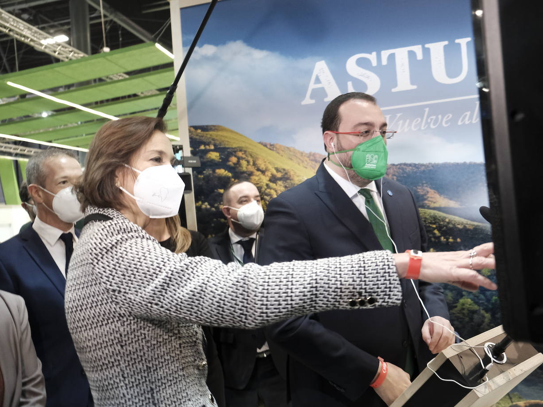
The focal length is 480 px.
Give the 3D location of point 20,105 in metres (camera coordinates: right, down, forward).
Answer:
(-3.93, -1.54, 7.63)

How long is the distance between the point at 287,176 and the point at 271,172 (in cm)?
12

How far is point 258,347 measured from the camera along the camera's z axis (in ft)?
9.44

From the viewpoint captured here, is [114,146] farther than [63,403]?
No

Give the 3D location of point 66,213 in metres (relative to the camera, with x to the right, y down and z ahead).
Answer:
(-1.06, 0.05, 2.51)

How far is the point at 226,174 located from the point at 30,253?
1434 mm

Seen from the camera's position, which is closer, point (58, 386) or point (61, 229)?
point (58, 386)

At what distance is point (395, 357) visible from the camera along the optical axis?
171 centimetres

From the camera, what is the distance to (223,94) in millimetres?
3270

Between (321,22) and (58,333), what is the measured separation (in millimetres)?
2348

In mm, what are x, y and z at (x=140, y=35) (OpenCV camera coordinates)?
(-2510, -3235, 9297)

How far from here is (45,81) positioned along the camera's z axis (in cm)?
634

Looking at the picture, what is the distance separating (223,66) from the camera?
327cm

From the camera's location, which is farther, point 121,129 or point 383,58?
point 383,58

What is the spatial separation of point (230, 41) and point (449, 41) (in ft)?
4.64

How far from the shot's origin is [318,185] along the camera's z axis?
1.86 m

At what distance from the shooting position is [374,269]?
2.85 ft

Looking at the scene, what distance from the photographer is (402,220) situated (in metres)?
1.87

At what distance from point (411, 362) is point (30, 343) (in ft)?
4.54

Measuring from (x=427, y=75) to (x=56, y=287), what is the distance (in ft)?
7.80

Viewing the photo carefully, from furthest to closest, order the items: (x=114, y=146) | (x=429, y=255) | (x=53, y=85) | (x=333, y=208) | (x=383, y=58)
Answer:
1. (x=53, y=85)
2. (x=383, y=58)
3. (x=333, y=208)
4. (x=114, y=146)
5. (x=429, y=255)

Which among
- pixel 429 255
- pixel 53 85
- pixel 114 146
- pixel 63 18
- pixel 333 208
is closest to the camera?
pixel 429 255

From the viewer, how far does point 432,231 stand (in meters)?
3.00
